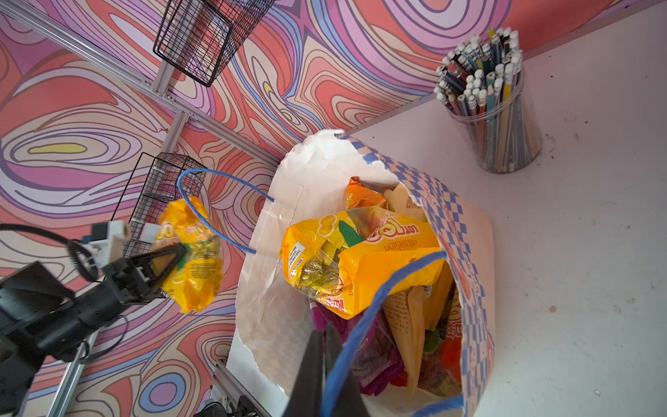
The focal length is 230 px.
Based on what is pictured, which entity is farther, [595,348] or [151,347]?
[151,347]

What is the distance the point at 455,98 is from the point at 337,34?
31.9cm

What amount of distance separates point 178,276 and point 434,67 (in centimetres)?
63.2

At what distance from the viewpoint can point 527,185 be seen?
0.342m

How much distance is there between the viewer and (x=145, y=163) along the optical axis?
72.2cm

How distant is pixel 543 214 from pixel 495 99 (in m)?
0.174

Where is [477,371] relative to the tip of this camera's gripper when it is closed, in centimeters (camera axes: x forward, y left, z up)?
(8.4, -12.2, -6.7)

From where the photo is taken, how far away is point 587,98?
32.8cm

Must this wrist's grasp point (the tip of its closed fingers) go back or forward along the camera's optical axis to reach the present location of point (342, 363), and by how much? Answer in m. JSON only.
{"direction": "back", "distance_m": 0.022}

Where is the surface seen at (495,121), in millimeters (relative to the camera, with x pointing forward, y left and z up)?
(286, -215, 99)

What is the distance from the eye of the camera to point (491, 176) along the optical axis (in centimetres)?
38.1

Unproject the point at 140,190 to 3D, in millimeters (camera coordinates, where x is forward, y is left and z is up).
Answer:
(708, 544, 50)

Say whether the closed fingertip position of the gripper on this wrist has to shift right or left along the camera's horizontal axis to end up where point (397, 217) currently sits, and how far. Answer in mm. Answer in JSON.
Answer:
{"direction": "right", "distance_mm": 96}

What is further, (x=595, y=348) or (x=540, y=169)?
(x=540, y=169)

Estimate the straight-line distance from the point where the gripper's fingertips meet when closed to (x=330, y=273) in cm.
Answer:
17.5

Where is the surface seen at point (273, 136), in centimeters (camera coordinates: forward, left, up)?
(86.8, 17.3, 25.0)

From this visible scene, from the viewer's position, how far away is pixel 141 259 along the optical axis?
38.8 cm

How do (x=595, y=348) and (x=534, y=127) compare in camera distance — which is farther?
(x=534, y=127)

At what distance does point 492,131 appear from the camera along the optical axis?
0.301m

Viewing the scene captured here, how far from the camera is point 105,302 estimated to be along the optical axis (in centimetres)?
35.5

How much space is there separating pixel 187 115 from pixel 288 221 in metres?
0.654

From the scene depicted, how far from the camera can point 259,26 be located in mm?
512

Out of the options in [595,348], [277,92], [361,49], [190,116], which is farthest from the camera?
[190,116]

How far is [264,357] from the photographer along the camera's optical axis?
0.965 ft

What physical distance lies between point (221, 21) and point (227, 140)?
1.413ft

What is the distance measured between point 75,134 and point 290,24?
63.5cm

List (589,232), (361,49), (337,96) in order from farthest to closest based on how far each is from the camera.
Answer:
(337,96)
(361,49)
(589,232)
